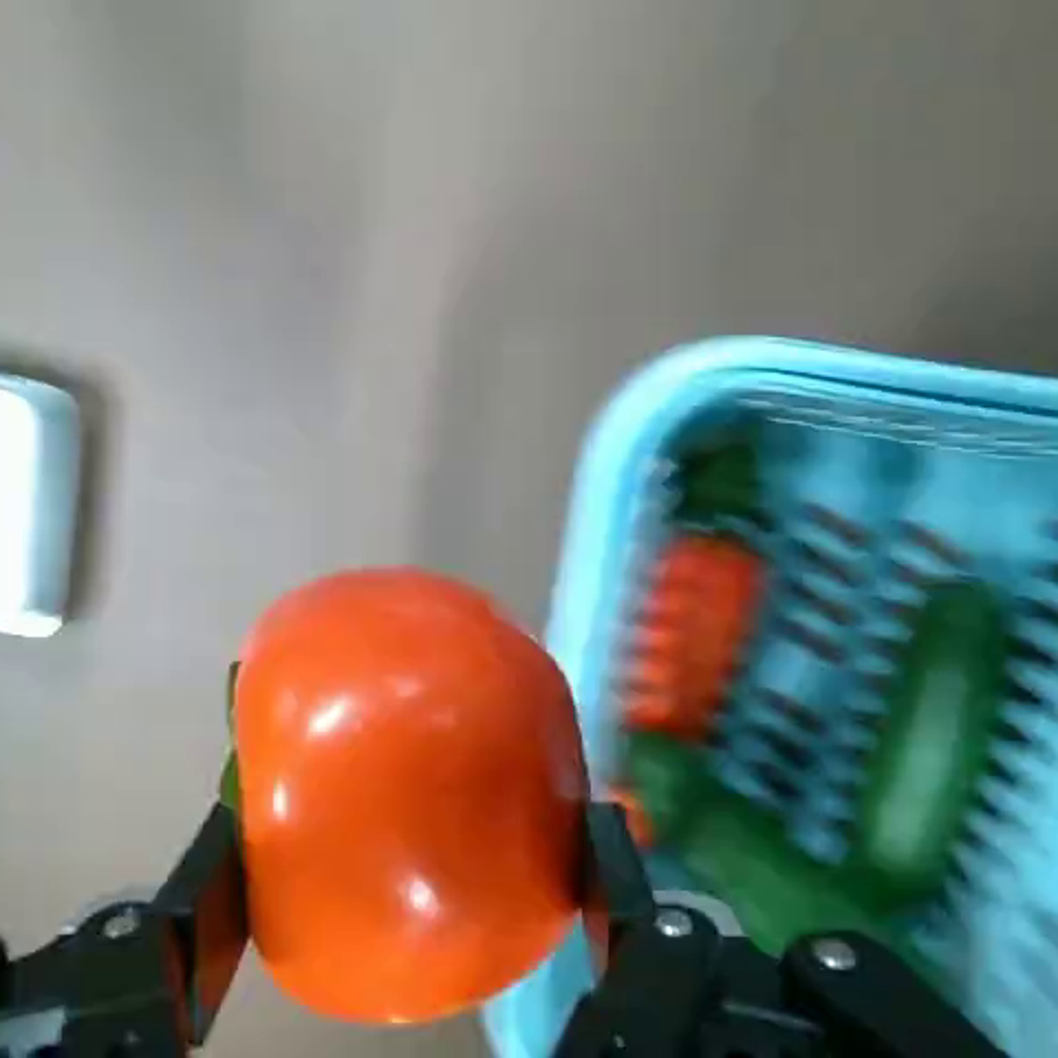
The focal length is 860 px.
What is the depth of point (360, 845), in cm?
13.1
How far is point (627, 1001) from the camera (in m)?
0.086
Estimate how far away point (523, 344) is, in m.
0.413
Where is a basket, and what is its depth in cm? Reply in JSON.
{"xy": [911, 472], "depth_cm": 37.6}
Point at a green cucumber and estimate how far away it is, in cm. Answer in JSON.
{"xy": [944, 699], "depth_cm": 35.1}
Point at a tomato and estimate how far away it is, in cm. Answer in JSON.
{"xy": [411, 759], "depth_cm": 13.1}
